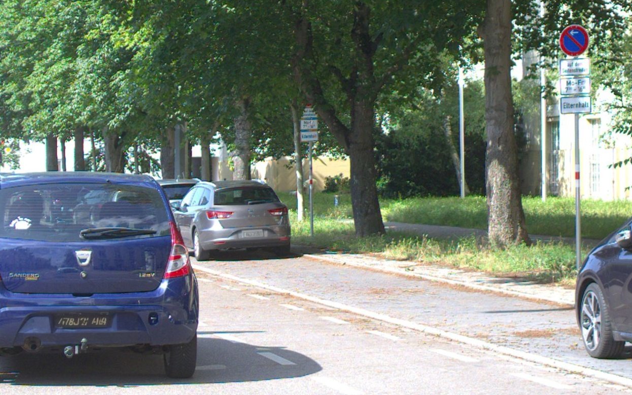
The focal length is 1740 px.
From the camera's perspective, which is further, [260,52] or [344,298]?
[260,52]

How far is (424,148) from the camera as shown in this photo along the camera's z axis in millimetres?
72452

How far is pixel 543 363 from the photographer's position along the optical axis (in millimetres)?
14197

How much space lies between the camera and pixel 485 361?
14242 millimetres

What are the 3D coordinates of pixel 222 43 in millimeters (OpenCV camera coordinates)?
(-1798, -2948, 33432)

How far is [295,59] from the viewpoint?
36240 millimetres

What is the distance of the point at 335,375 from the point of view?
511 inches

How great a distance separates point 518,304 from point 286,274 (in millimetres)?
7729

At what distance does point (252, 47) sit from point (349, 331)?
18.2 m

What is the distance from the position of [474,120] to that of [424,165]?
2.88 meters

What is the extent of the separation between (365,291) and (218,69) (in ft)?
43.6

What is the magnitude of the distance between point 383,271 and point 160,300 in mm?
15075

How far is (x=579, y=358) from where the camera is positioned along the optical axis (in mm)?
14315

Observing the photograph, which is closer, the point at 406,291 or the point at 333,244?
the point at 406,291

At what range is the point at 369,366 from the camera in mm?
13735

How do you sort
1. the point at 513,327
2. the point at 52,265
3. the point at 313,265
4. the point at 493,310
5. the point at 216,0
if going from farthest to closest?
the point at 216,0 > the point at 313,265 > the point at 493,310 > the point at 513,327 > the point at 52,265

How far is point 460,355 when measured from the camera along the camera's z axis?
14664 mm

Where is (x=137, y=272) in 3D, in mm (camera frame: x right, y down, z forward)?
(-1196, 495, 11633)

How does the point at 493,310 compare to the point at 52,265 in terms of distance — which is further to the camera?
the point at 493,310

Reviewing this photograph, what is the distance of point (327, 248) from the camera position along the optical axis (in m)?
33.6

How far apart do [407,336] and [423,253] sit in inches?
492

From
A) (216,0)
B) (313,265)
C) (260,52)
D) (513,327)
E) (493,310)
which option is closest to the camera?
(513,327)

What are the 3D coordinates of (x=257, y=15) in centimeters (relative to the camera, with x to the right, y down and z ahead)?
(-111, -340, 3277)
